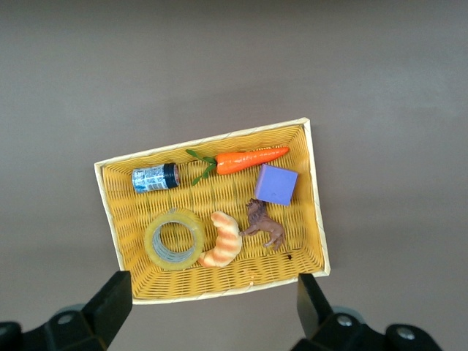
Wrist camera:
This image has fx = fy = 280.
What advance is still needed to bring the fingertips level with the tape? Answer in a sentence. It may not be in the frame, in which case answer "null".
I'd say 0.366 m.

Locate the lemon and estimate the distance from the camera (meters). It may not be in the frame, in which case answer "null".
null

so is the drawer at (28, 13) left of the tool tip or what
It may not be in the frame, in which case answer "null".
null

